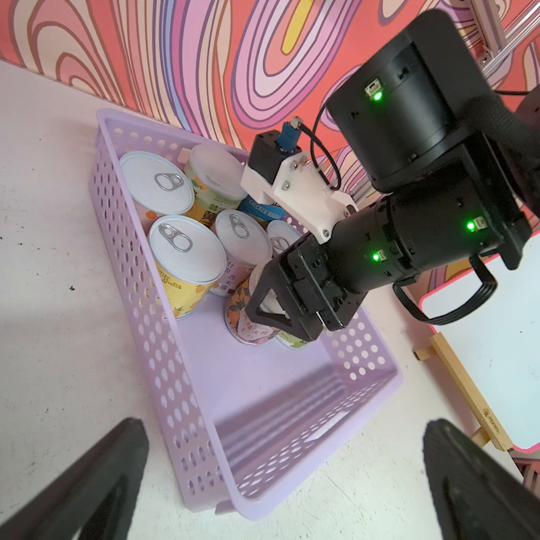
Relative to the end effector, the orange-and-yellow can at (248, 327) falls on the left.
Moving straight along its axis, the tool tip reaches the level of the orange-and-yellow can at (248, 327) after one hundred eighty-eight millimetres.
